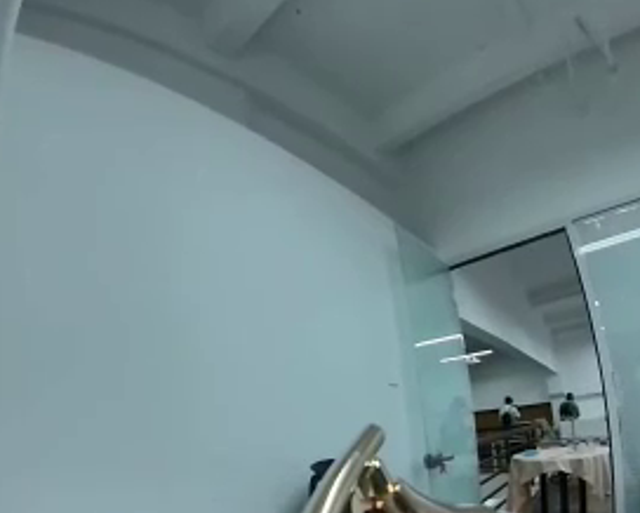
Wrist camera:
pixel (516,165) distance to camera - 2.46 m
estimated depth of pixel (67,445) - 0.61 m
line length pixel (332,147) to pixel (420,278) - 1.04 m
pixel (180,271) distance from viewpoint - 1.04 m
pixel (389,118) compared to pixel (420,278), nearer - pixel (420,278)
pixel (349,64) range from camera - 2.37 m
